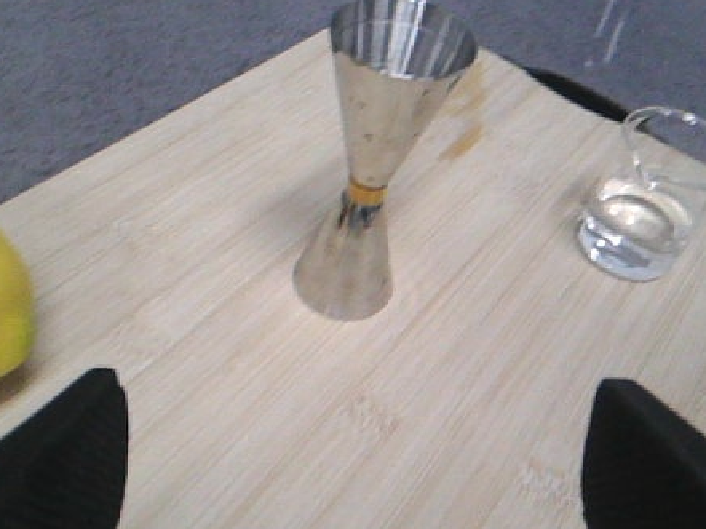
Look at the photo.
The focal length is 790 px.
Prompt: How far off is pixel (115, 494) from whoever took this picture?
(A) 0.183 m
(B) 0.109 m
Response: B

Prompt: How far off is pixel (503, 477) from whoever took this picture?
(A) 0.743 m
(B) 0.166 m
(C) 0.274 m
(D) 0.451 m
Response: C

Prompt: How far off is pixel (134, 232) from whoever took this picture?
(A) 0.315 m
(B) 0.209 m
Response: A

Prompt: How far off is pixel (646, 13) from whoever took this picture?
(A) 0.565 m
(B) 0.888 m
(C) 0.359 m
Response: A

